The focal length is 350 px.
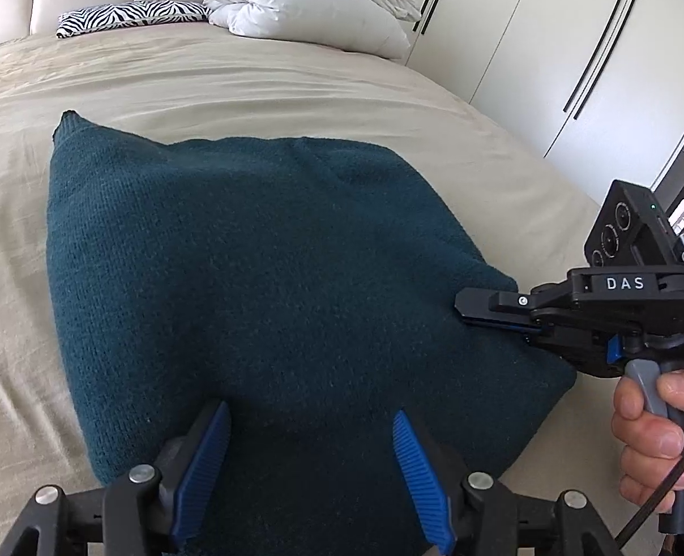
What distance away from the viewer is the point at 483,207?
1.118 feet

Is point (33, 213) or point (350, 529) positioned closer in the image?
point (350, 529)

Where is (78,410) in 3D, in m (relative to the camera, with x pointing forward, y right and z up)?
(0.092, -0.095, -0.045)

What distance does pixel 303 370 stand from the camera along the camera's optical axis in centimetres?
12.7

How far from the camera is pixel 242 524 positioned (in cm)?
8.9

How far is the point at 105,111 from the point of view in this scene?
26.0 cm

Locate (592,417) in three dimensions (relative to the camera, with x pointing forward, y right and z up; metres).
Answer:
(0.192, 0.187, -0.093)

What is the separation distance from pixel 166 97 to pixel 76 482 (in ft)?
1.214

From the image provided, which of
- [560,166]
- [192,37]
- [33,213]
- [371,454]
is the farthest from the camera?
[560,166]

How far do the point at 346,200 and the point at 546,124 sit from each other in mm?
1529

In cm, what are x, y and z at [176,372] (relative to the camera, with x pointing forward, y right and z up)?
(10.5, -5.6, -3.1)

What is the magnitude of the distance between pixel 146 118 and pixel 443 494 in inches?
13.63

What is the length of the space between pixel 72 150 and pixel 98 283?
4.12 inches

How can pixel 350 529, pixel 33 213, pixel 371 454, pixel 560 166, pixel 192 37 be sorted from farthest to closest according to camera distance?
pixel 560 166 → pixel 192 37 → pixel 33 213 → pixel 371 454 → pixel 350 529

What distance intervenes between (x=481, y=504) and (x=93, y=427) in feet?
0.393

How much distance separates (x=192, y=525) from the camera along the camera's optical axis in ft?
0.197

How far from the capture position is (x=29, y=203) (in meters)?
0.154

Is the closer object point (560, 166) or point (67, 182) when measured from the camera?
point (67, 182)

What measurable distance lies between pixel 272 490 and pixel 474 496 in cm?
6.9

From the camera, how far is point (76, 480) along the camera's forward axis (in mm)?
81

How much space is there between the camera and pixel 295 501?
101 mm

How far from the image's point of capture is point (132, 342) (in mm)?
102
